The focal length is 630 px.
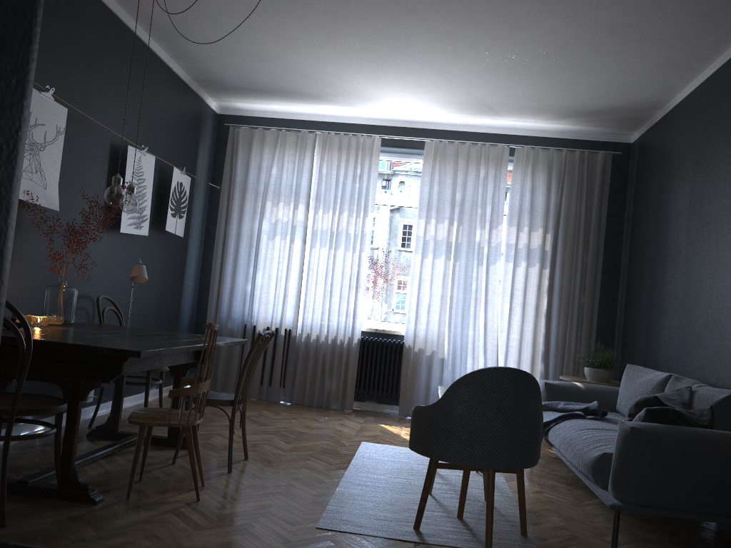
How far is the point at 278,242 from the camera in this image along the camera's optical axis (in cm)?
650

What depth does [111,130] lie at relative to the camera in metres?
4.46

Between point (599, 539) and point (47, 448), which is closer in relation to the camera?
point (599, 539)

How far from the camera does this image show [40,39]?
3772 millimetres

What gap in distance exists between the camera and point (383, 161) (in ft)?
22.3

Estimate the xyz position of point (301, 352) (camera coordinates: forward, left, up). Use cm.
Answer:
(633, 64, -68)

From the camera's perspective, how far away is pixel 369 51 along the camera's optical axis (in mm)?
4890

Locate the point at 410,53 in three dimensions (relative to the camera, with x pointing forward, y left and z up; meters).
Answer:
(4.86, -0.35, 1.77)

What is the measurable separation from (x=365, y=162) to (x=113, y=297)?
9.24 ft

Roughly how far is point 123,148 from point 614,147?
462cm

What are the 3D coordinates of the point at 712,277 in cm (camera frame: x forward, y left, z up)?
(422, -231, 4)

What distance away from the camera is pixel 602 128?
6.16 m

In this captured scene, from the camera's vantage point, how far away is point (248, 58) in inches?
209

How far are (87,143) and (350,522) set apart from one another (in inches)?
123

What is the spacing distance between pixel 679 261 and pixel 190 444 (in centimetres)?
380

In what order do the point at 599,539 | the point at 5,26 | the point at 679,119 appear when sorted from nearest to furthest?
the point at 5,26, the point at 599,539, the point at 679,119

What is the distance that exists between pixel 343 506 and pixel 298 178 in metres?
3.98

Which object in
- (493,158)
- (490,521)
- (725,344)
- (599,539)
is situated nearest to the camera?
(490,521)

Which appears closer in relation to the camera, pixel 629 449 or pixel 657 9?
pixel 629 449

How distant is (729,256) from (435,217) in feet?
9.37

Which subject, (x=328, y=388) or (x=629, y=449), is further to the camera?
(x=328, y=388)

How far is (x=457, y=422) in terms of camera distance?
2812mm

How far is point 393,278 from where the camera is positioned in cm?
671
